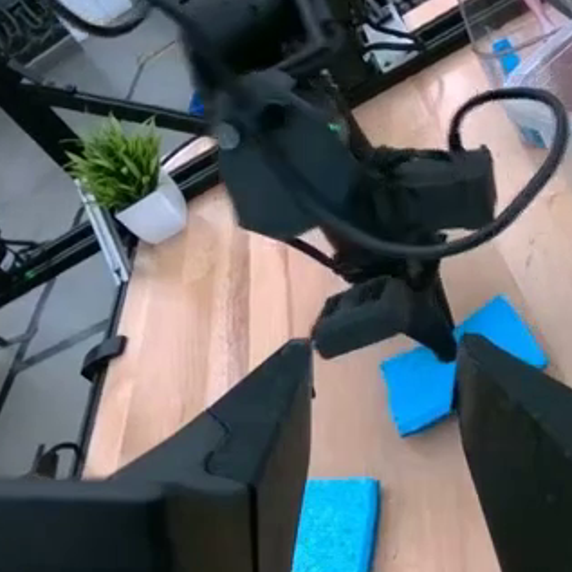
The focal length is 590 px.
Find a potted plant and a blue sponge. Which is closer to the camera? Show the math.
Potted plant: pixel (116, 172), depth ≈ 68.0 cm
Blue sponge: pixel (417, 376), depth ≈ 39.9 cm
Compare the depths: 39.9 < 68.0
Closer: blue sponge
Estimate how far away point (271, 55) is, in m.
0.318
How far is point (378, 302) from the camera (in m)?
0.309
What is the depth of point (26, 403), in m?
2.298
